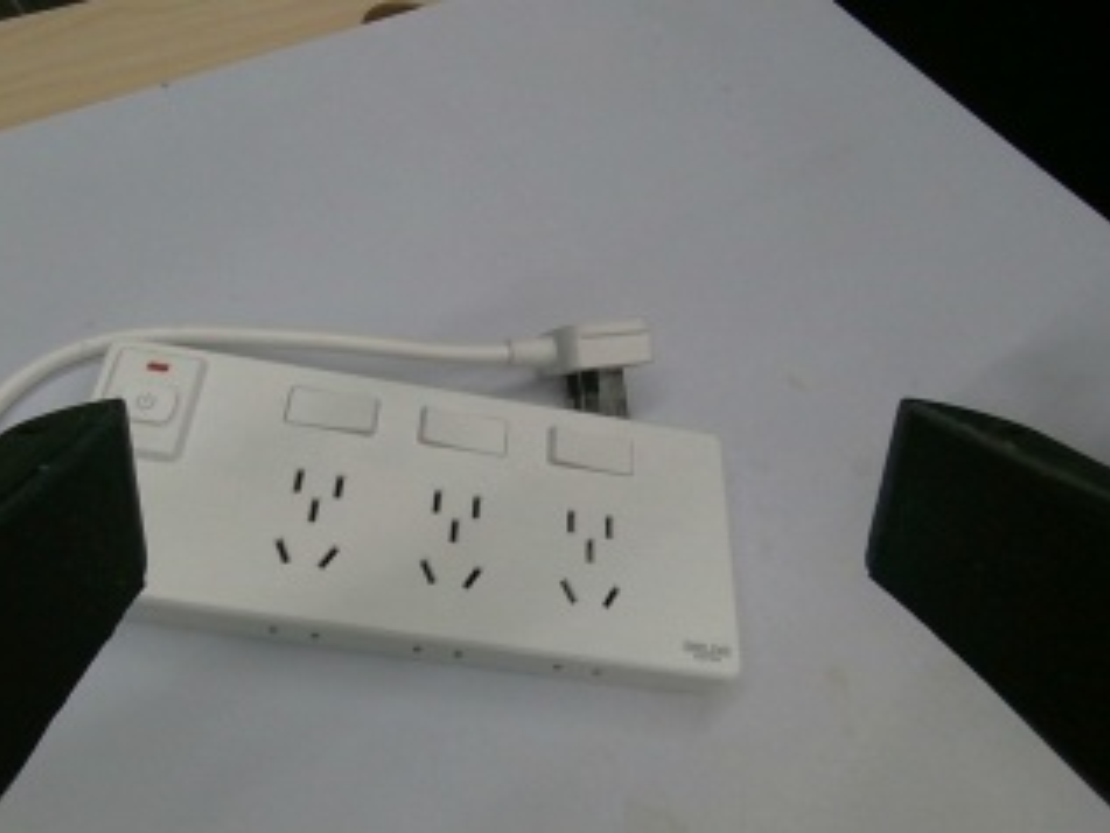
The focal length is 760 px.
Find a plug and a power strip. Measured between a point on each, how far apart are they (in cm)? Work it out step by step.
Plug: pixel (600, 348), depth ≈ 26.7 cm
Power strip: pixel (386, 516), depth ≈ 23.2 cm
Gap in the image plane ≈ 9.0 cm
Depth gap = 26.7 - 23.2 = 3.5 cm
Straight-line distance = √(gap in the image plane² + depth gap²) = √(9.0² + 3.5²) = 9.7 cm
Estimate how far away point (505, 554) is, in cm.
23.0
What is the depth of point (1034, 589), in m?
0.074
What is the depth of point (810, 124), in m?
0.399
